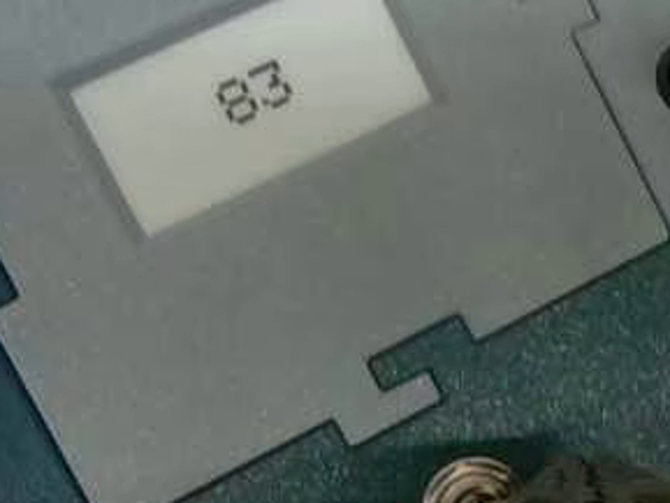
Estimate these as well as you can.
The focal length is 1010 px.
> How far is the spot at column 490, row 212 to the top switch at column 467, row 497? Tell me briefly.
They're about 5 cm apart.
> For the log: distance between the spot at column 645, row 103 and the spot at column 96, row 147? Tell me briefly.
Estimated: 9 cm.
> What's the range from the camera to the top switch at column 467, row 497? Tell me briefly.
Roughly 15 cm.
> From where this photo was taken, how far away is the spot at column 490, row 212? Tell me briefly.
That's 16 cm.
